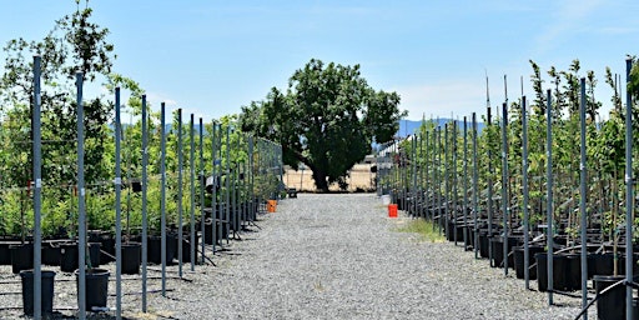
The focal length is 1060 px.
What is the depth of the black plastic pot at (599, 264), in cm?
1203.1
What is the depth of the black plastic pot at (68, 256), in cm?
1368.8
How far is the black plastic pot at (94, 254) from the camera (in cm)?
1377.0
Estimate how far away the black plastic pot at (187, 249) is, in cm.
1553.1
